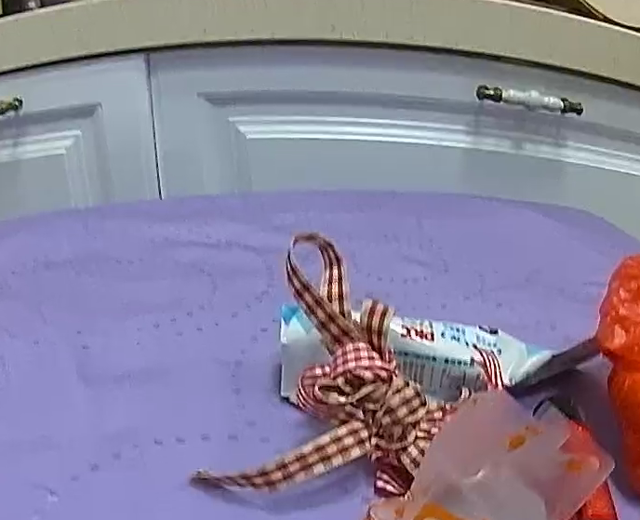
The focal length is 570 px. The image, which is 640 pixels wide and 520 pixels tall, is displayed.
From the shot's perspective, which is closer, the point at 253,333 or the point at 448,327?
the point at 448,327

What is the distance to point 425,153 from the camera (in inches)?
23.82

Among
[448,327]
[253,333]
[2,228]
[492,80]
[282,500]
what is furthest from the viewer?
[492,80]

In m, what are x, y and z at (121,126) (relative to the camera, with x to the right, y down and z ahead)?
(-0.206, -0.151, 0.579)

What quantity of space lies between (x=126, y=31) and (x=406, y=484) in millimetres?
520

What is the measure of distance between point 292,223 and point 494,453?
26.8 cm

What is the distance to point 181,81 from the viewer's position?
0.57 metres

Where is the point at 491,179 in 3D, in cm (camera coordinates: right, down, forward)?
(18.9, -9.6, 61.6)

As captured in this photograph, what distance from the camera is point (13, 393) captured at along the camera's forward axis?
0.21 meters

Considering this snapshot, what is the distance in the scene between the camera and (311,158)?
607 millimetres

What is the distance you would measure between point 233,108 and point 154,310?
35.8 centimetres

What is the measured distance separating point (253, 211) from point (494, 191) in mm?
327

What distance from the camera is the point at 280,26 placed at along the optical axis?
532 millimetres

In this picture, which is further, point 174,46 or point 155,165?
point 155,165

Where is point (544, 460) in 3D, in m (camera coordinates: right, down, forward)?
(0.059, 0.049, 0.132)

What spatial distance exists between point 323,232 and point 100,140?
33.8 cm

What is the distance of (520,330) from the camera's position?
0.885 feet

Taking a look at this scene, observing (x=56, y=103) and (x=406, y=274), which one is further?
(x=56, y=103)

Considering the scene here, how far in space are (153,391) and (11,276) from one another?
0.542ft

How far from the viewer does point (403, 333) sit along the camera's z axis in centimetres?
21.2

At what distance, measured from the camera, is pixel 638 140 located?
0.59 m

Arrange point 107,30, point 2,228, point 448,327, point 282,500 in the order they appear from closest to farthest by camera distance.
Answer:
1. point 282,500
2. point 448,327
3. point 2,228
4. point 107,30

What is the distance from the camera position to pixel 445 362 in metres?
0.21
